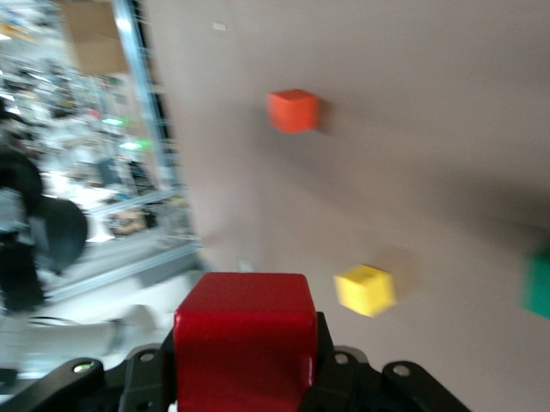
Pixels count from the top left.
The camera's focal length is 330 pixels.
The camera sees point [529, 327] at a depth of 30.8 cm.
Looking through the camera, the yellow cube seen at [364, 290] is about 44.8 cm away.
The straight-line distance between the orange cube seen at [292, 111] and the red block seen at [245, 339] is 40.5 cm.
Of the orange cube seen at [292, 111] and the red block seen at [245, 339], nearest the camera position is the red block.
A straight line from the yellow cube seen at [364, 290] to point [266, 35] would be 43.3 cm long.
